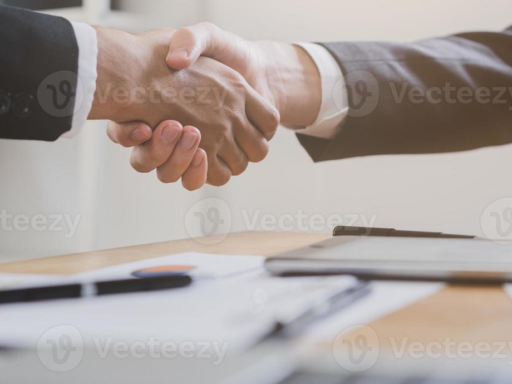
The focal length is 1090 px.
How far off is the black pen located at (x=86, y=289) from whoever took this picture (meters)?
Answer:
0.68m
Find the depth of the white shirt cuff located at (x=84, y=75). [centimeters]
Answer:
99cm
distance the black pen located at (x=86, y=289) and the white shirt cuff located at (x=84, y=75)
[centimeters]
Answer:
34cm
